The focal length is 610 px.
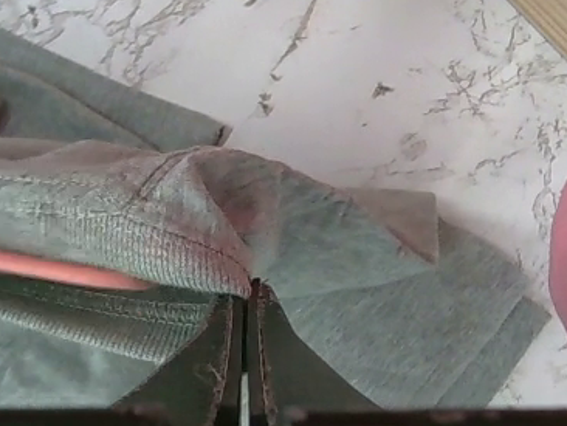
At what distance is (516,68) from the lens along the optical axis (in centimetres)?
28.8

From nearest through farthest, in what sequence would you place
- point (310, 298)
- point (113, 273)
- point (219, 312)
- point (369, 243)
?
point (219, 312) < point (113, 273) < point (369, 243) < point (310, 298)

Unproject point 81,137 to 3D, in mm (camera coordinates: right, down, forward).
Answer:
(-105, -39, 311)

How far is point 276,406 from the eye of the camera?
0.250 feet

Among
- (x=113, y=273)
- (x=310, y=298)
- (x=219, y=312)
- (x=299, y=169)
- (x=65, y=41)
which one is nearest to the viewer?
(x=219, y=312)

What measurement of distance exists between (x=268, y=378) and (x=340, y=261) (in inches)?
5.56

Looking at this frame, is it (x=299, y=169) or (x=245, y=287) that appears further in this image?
(x=299, y=169)

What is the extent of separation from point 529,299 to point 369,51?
139 millimetres

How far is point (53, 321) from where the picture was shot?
15.4 centimetres

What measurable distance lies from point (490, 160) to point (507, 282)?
57 millimetres

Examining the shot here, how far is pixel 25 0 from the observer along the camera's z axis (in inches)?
13.49

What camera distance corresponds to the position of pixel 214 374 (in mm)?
89

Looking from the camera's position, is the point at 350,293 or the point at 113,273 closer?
the point at 113,273

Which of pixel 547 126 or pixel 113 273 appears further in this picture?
pixel 547 126

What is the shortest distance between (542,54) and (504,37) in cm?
1.9

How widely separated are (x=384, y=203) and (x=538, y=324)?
8.6cm

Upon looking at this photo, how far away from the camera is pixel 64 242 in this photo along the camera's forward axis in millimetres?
145

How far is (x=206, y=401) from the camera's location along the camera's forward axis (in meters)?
0.078

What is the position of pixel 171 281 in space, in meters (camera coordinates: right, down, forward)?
(-0.026, 0.016, 0.138)

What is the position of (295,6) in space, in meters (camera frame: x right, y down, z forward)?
(0.006, -0.106, 0.312)

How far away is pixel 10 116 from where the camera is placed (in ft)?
1.040

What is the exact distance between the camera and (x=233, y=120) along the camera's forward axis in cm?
30.9

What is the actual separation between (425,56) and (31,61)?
212mm
